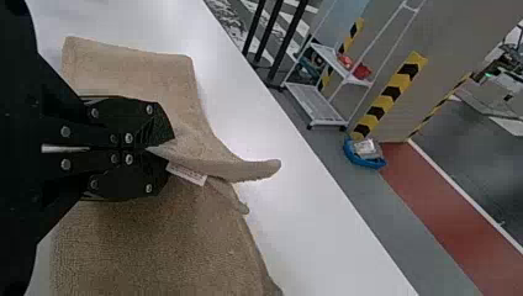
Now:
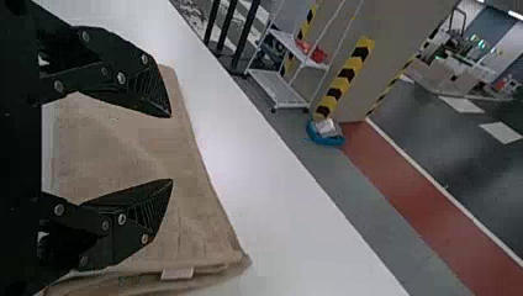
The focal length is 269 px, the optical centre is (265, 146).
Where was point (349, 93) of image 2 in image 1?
[392, 112]
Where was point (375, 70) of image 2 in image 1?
[423, 89]
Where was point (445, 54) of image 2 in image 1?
[498, 71]
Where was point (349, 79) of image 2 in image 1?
[394, 98]
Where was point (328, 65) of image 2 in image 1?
[371, 82]
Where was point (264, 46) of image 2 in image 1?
[303, 59]
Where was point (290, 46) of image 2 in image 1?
[331, 60]
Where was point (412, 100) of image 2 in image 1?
[460, 121]
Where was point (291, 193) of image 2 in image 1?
[359, 272]
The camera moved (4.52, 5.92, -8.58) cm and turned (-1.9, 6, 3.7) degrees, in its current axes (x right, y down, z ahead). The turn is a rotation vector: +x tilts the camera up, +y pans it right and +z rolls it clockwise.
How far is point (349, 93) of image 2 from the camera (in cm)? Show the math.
In image 1: (392, 112)
Lens distortion: small
With the camera's turn undone = (392, 112) rotated by (1.9, -6, -3.7) degrees = (357, 98)
Disparity in x = 357 - 349 = 8 px, too small to triangulate
Depth ≈ 235.5 cm
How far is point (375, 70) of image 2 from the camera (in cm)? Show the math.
In image 1: (423, 89)
Lens distortion: small
With the camera's turn undone = (423, 89) rotated by (1.9, -6, -3.7) degrees = (384, 74)
Disparity in x = 384 - 375 = 9 px, too small to triangulate
Depth ≈ 230.6 cm
